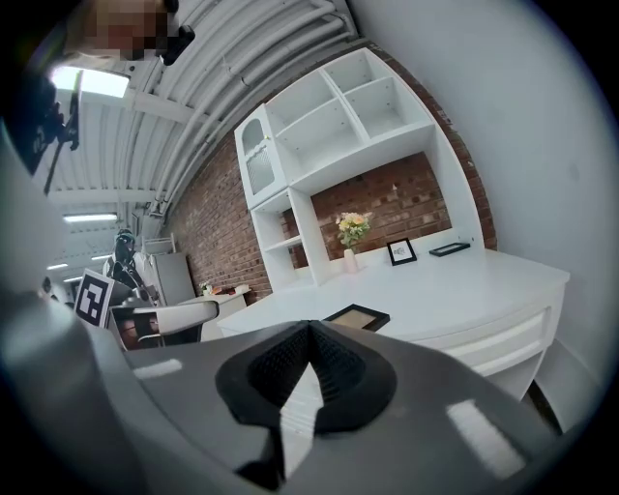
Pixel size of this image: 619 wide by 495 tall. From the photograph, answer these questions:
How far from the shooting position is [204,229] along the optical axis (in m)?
1.608

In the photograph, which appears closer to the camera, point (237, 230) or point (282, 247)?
point (282, 247)

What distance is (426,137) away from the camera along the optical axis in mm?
434

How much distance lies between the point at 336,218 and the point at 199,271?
2.058m

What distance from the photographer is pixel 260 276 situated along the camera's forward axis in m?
1.229

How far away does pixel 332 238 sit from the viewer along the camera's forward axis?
0.904 metres

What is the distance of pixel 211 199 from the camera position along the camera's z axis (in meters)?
1.481

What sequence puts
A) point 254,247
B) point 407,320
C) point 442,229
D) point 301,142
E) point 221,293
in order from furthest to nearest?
point 221,293
point 254,247
point 301,142
point 442,229
point 407,320

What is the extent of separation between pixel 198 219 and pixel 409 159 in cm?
228.9

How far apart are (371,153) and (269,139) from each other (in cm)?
52.7

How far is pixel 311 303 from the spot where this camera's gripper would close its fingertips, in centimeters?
39.2

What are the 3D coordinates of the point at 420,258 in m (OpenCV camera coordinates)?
(0.475, 0.043, 0.546)

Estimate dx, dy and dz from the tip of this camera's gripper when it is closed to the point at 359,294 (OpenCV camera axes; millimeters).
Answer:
(156, 86, 316)

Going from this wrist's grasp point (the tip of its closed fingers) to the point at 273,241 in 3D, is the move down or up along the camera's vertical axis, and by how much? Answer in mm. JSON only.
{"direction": "up", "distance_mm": 98}

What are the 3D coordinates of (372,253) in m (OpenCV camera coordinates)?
(0.325, 0.026, 0.725)

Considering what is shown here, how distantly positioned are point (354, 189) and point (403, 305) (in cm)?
71.0

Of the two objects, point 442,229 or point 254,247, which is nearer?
point 442,229

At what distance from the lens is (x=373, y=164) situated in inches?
25.00

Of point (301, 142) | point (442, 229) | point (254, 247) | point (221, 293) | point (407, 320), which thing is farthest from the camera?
point (221, 293)

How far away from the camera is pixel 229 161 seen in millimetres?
1277

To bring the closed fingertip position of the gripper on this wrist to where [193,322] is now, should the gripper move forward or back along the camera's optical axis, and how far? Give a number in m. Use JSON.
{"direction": "forward", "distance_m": 0.031}

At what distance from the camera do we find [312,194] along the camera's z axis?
0.855m

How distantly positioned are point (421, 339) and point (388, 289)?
0.219 meters

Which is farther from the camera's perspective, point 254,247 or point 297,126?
point 254,247

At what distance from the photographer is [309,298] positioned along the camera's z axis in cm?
53.1

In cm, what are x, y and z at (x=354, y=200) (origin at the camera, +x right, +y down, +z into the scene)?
(25.9, -28.2, 81.4)

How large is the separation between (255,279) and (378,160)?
1.267 meters
